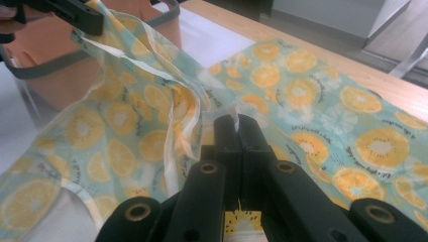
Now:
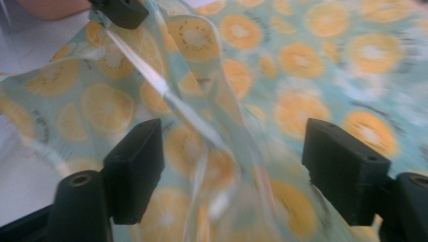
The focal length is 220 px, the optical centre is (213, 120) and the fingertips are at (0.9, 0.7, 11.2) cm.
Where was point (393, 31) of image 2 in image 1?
[308, 76]
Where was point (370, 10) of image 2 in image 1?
[292, 65]
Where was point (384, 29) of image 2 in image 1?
[302, 76]
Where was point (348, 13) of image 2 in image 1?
[279, 69]
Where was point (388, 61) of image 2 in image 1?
[310, 95]
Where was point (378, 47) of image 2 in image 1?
[301, 88]
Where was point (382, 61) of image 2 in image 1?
[306, 96]
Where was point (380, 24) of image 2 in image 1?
[299, 73]
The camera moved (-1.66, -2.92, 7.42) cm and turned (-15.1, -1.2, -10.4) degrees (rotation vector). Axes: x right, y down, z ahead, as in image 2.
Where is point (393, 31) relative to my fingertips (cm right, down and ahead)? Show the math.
Match in image 1: (308, 76)
Lens distortion: small
With the camera's turn undone = (308, 76) rotated by (15.1, 1.2, 10.4) degrees = (334, 31)
Disparity in x = 334 - 393 = -59 px
Pixels from centre = 334 - 213 = 121 px
Depth = (focal length * move right - pixels from centre * move ahead) / disparity = (220 * (-1.66) - 121 * 7.42) / (-59) = (-365.2 - 897.82) / (-59) = -1263.02 / (-59) = 21.4 cm
Right of the camera ≈ 17.6 cm
Down from the camera ≈ -8.8 cm
From the fingertips = (right, down, depth) - fingertips = (17.6, -8.8, 21.4) - (0.9, 0.7, 11.2) = (16.7, -9.5, 10.2) cm
Would closing now pinch that exact spot? no
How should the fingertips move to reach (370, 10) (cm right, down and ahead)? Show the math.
Match in image 1: (292, 65)
Lens distortion: small
With the camera's turn undone = (292, 65) rotated by (15.1, 1.2, 10.4) degrees = (321, 15)
Disparity in x = 321 - 370 = -49 px
Pixels from centre = 321 - 213 = 108 px
Depth = (focal length * move right - pixels from centre * move ahead) / disparity = (220 * (-1.66) - 108 * 7.42) / (-49) = (-365.2 - 801.36) / (-49) = -1166.56 / (-49) = 23.8 cm
Right of the camera ≈ 17.2 cm
Down from the camera ≈ -12.0 cm
From the fingertips = (right, down, depth) - fingertips = (17.2, -12.0, 23.8) - (0.9, 0.7, 11.2) = (16.3, -12.7, 12.6) cm
Would closing now pinch that exact spot? no
